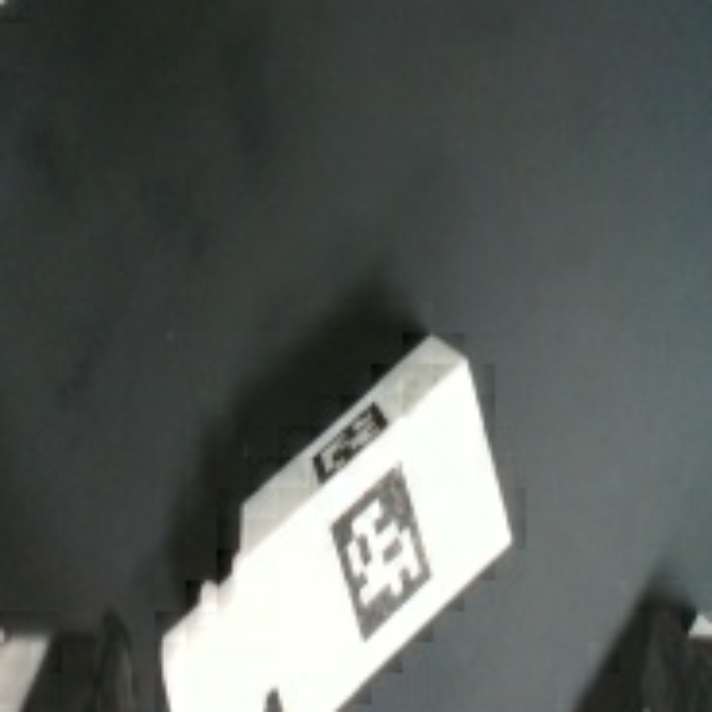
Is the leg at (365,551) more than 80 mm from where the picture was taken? yes
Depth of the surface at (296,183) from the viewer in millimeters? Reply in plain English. Its depth is about 171 mm.
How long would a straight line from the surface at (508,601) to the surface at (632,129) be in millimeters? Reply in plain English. About 90 mm apart.
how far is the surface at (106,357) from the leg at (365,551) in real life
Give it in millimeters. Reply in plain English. I get 76 mm.
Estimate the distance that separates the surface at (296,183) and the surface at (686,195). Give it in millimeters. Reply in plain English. Estimated: 122 mm.
